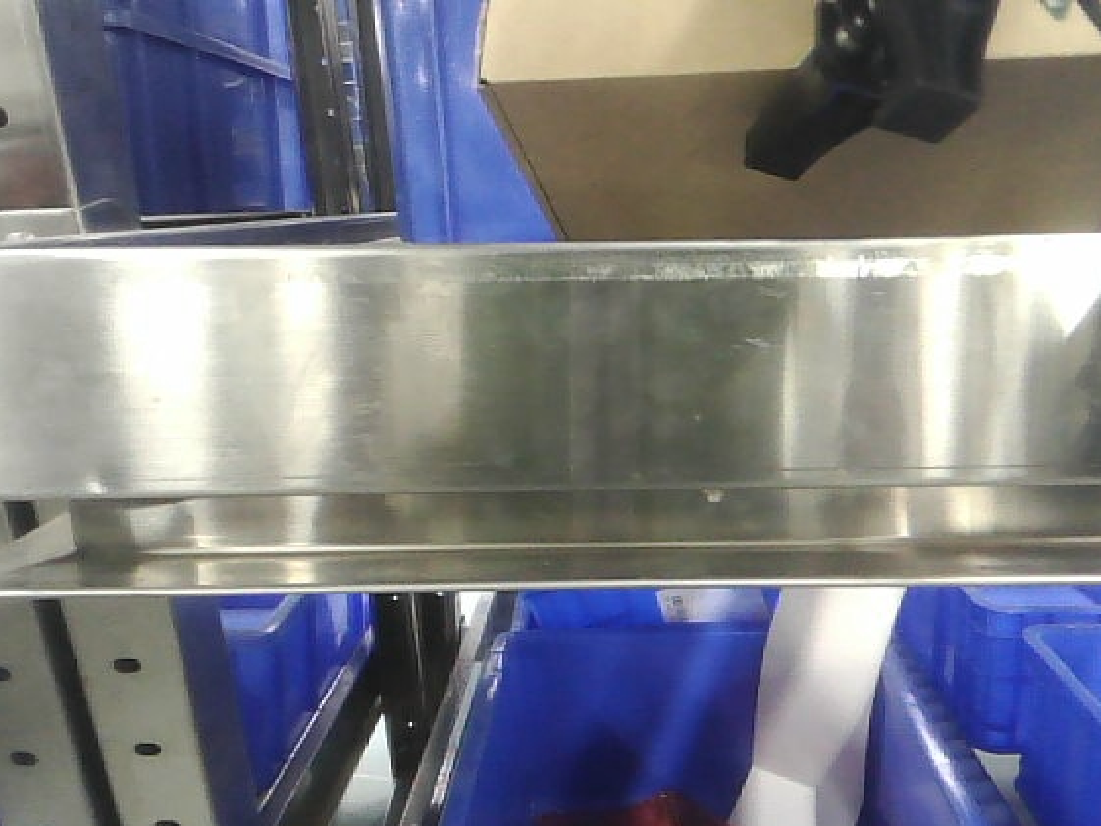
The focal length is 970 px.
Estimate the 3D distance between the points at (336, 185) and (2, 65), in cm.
70.0
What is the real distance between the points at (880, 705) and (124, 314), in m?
0.697
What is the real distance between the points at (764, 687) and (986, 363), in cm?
64.7
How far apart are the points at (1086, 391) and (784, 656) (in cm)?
62.4
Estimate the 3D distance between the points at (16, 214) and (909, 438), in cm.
34.7
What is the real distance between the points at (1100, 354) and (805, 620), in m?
0.618
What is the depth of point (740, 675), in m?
0.883
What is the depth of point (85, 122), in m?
0.382
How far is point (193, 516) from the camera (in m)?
0.308
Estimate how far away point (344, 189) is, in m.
1.017
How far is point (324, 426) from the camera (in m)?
0.269
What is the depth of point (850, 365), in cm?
26.4
